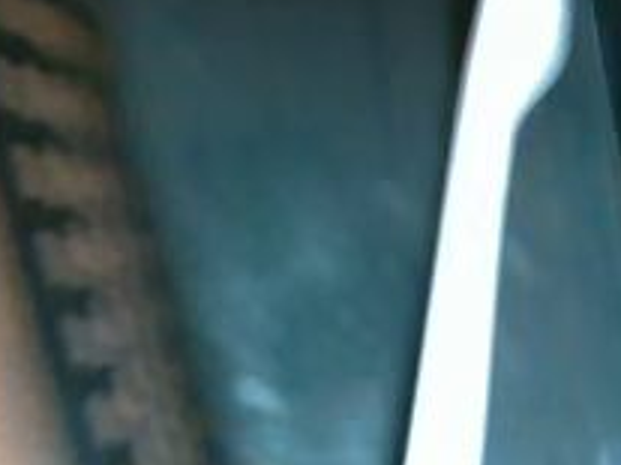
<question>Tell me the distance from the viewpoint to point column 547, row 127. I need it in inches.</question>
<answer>8.6 in</answer>
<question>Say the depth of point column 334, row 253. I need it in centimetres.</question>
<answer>21.9 cm</answer>
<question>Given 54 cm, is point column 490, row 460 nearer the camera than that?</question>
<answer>yes</answer>
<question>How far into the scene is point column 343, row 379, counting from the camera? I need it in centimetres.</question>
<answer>22.1 cm</answer>
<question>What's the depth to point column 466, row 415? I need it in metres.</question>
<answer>0.221 m</answer>
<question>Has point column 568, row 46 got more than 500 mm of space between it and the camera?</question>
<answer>no</answer>
